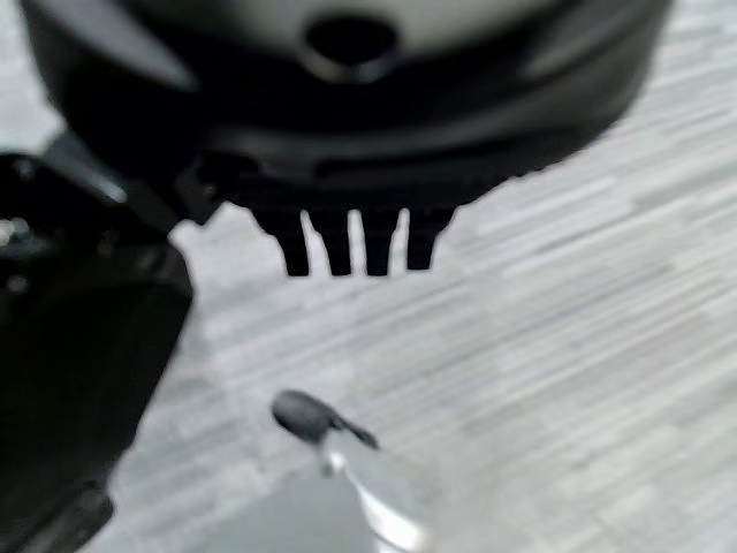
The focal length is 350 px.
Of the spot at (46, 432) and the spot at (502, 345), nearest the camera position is the spot at (46, 432).
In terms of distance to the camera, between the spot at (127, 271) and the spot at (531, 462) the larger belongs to the spot at (531, 462).
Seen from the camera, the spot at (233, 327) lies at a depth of 24.6in.
